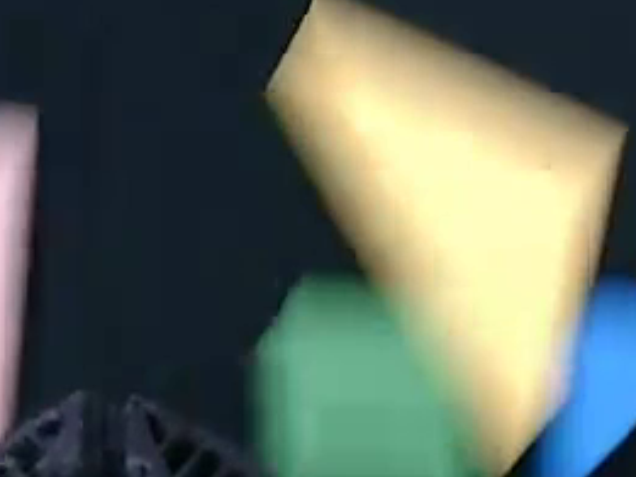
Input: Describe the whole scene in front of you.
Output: Several blurry, plain-coloured objects stand out against a very dark background. A large pale yellow, angular shape fills much of the right side, with a green shape overlapping its lower left and a bright blue one at the right edge. A strip of pink shows at the left edge, and dark, openwork gripper-like parts are at the bottom left.
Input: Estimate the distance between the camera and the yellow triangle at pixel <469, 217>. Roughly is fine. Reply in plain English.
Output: Approximately 9 inches.
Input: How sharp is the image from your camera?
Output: Quite blurry
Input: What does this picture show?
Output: It shows blurry yellow, green, blue and pink shapes against a dark background, with part of what looks like a dark gripper at the bottom left.
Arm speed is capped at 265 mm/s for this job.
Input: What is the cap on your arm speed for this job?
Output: My arm speed is capped at 265 mm/s.
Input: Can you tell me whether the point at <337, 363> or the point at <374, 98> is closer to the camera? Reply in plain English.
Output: The nearer one is the point at <337, 363>.
